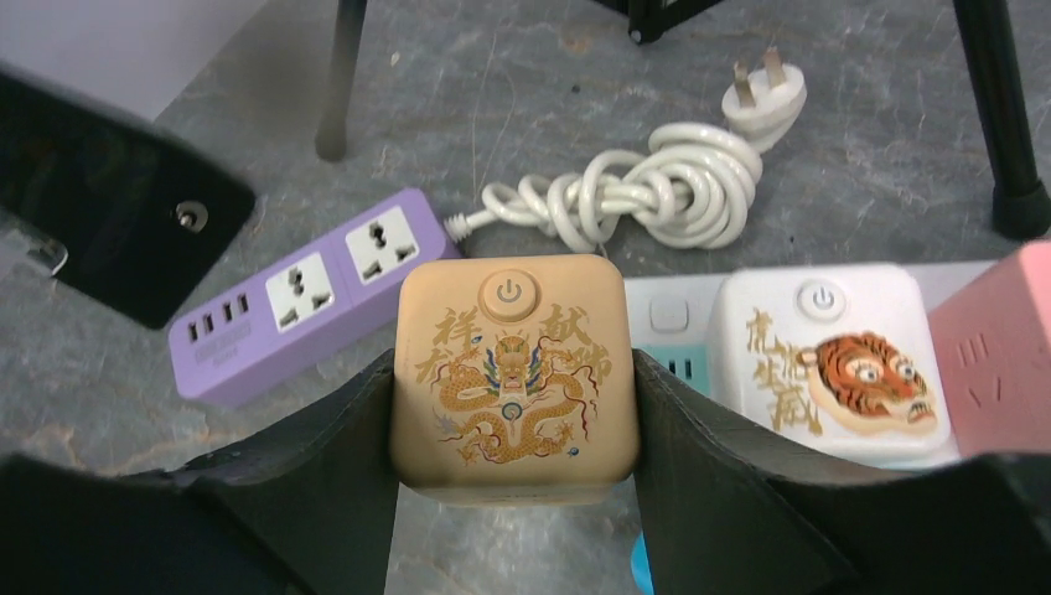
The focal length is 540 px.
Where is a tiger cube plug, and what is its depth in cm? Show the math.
Position in the image: (512, 415)
Opposite edges: (395, 383), (632, 378)
Span in the image = √((632 - 395)² + (383 - 378)²) = 237 px
Real span ≈ 5.4 cm
Distance from the camera = focal length × real span / span in the image = 540 × 5.4 / 237 = 12.3 cm
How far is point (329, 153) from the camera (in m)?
0.335
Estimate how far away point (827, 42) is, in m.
0.292
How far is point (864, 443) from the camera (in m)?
0.144
